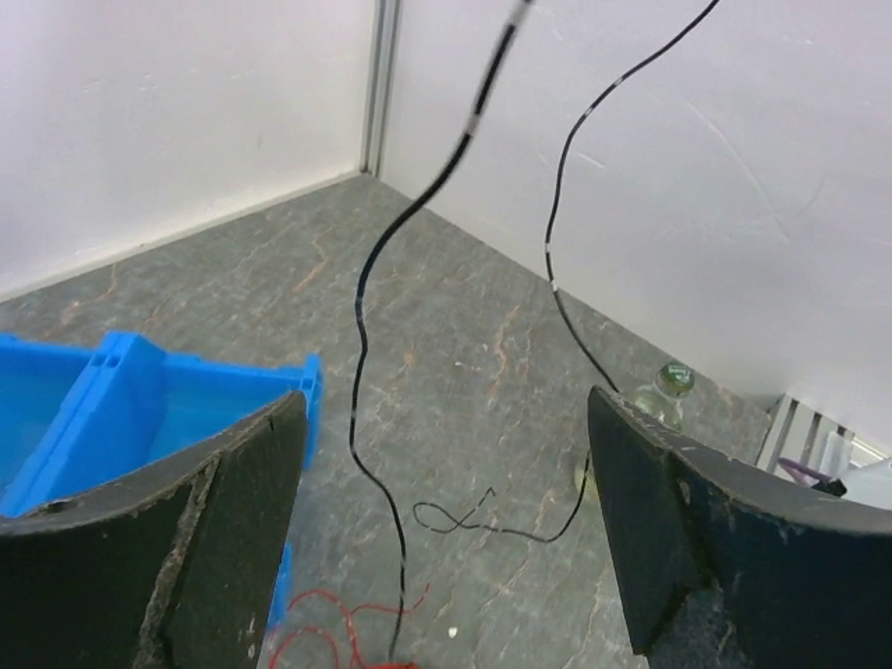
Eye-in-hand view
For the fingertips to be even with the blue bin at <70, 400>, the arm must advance one hundred twenty-four millimetres.
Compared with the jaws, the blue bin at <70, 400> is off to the left.
